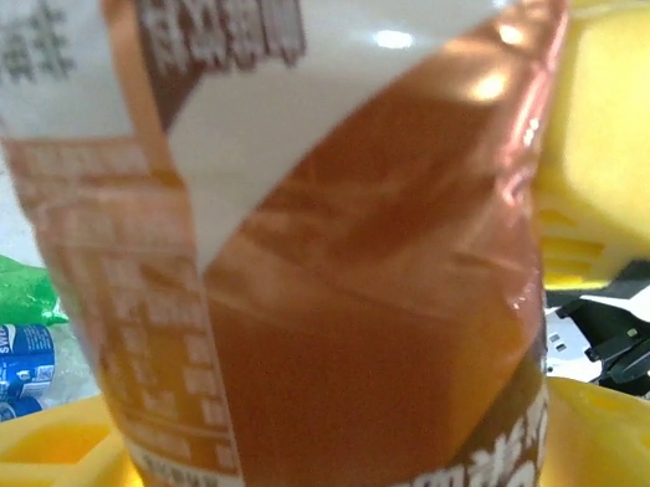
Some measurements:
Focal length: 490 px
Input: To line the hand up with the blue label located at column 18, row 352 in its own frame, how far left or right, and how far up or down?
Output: It's 27.4 centimetres left and 18.1 centimetres down in the gripper's frame.
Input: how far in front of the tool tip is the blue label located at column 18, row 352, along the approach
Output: That'd be 21.1 centimetres.
